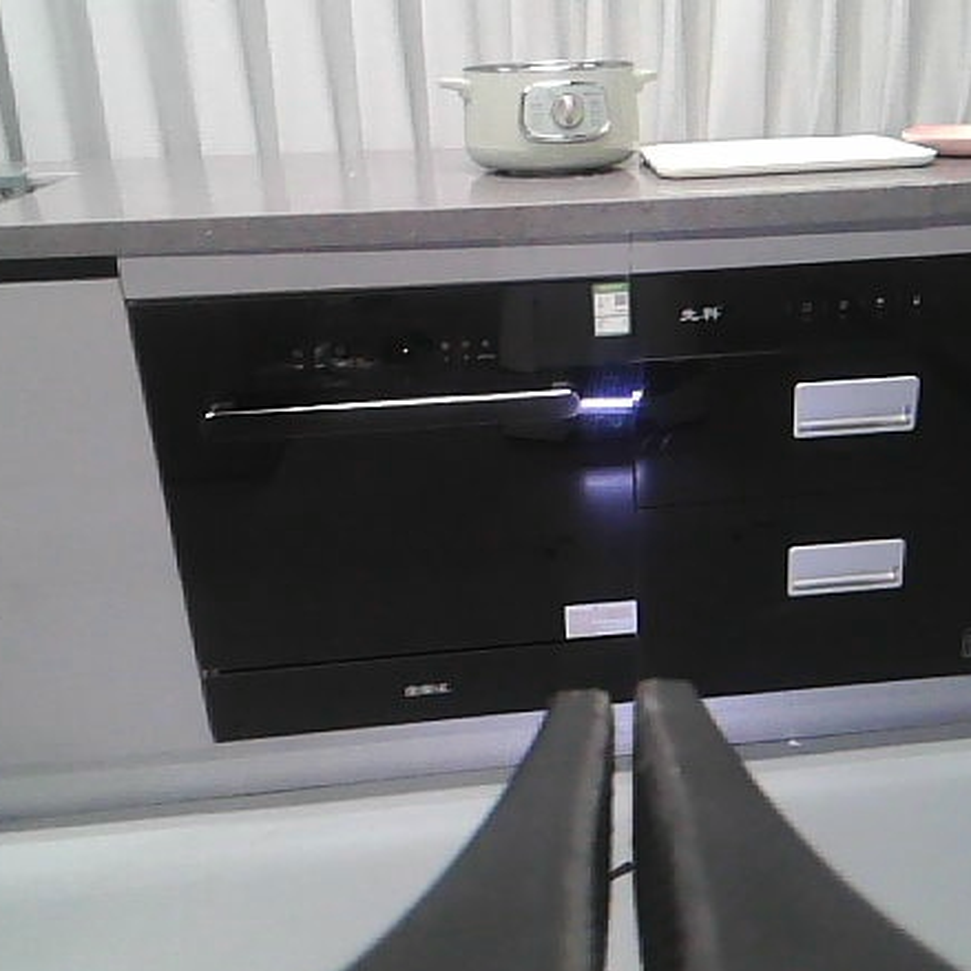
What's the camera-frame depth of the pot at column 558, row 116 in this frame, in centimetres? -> roughly 140.8 centimetres
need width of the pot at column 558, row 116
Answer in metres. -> roughly 0.132 metres
